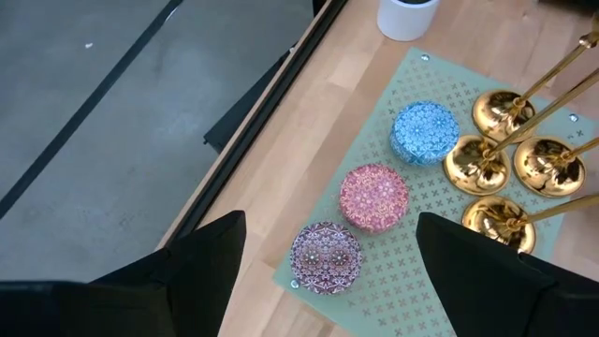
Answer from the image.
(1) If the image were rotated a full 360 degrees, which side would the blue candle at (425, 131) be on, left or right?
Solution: Right.
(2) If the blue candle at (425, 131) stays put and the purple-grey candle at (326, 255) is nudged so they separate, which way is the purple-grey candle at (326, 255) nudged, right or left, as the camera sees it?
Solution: Left.
